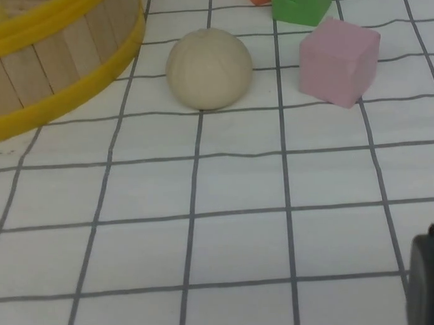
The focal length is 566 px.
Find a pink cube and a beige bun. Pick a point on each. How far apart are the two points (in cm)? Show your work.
Pink cube: pixel (339, 62), depth ≈ 30.5 cm
Beige bun: pixel (209, 69), depth ≈ 32.1 cm
Offset across the image ≈ 7.2 cm
Depth offset = 32.1 − 30.5 = 1.6 cm
Straight-line distance = √(offset across the image² + depth offset²) = √(7.2² + 1.6²) = 7.4 cm
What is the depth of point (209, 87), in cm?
31.6
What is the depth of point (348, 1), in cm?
41.4
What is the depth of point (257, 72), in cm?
35.6
